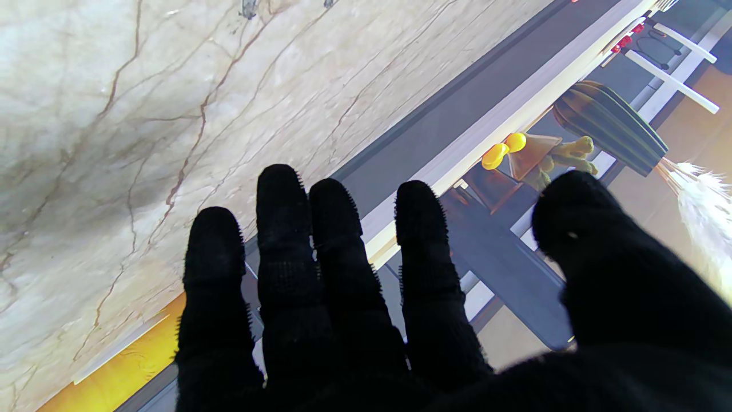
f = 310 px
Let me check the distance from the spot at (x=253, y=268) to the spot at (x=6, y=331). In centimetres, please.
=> It comes to 24.1 centimetres.
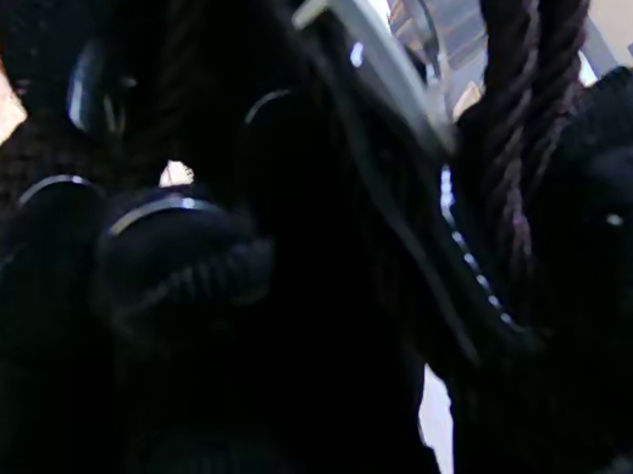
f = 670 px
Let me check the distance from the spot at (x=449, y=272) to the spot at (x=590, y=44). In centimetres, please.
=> It comes to 46.4 centimetres.
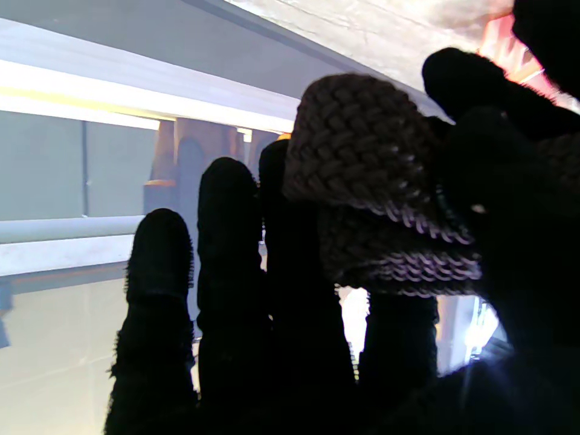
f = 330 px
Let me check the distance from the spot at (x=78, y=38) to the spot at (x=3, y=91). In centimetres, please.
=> It comes to 7.6 centimetres.
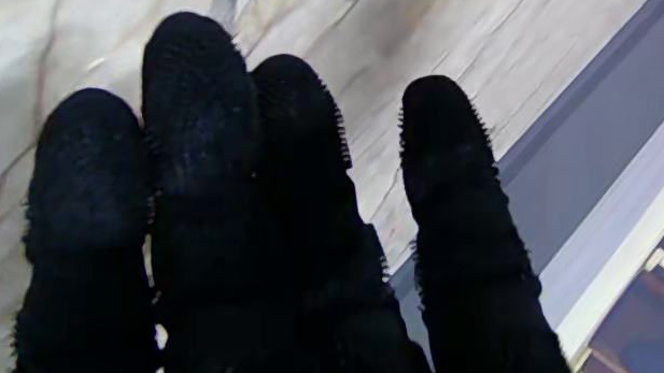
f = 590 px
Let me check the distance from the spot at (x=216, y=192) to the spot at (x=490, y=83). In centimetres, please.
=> It comes to 30.2 centimetres.
